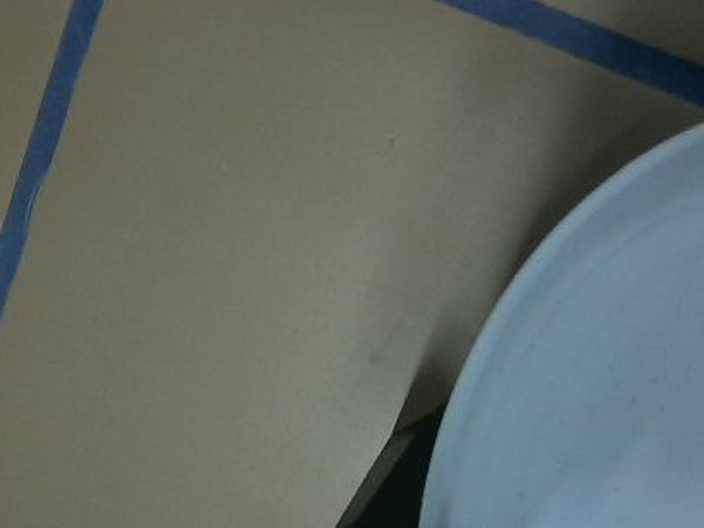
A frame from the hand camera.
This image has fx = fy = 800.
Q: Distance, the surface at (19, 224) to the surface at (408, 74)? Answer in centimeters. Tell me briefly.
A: Roughly 13.5 cm.
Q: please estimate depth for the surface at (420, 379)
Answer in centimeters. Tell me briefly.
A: Maybe 23.8 cm.
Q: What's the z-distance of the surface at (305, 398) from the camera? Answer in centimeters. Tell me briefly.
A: About 24.7 cm from the camera.
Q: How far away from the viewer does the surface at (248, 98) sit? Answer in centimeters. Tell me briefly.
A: Its depth is about 24.2 cm.
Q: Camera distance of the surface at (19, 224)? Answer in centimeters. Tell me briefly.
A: It's roughly 26.3 cm from the lens.
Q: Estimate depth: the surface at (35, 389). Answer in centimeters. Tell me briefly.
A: About 26.8 cm from the camera.
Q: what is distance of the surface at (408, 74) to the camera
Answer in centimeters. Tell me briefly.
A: I'd estimate 23.1 cm.
